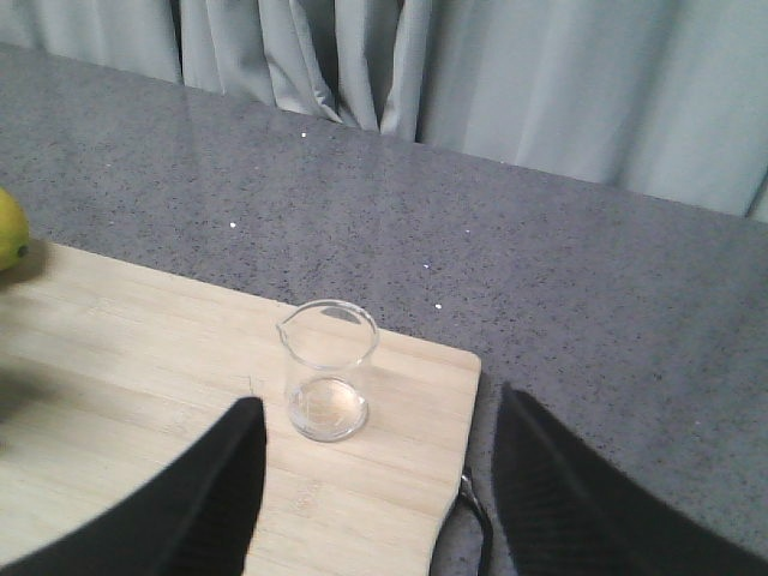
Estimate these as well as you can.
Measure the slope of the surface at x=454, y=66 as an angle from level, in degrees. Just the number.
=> 90
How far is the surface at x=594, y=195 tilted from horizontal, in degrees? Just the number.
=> 0
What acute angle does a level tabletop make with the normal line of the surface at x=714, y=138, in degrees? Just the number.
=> 1
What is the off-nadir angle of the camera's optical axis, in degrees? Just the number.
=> 51
